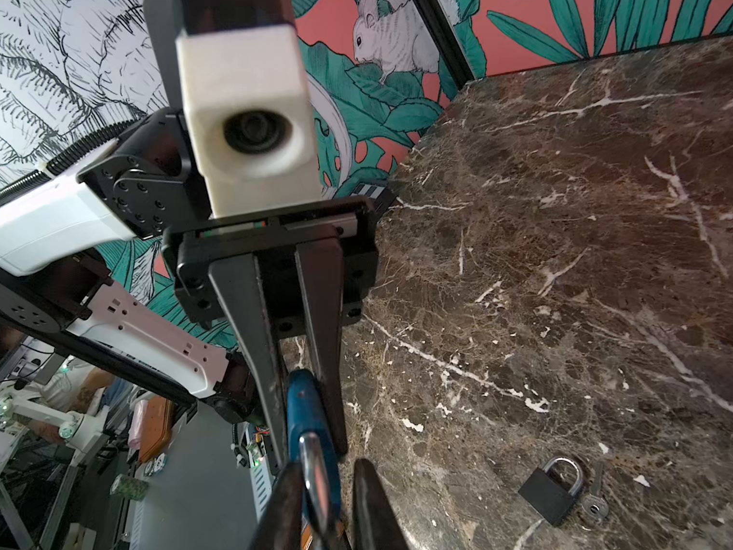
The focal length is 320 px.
Prompt: Tell me which way the small key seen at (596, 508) should move sideways to be centred in the frame. Return JSON.
Response: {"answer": "left"}

Prompt: Relative to the black padlock, is the gripper positioned on the left or the right in this image? Return JSON.
Response: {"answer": "left"}

Prompt: Which way in the image should the gripper move, vertically, to close in on the black padlock? Reply with up or down. Return JSON.
Response: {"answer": "down"}

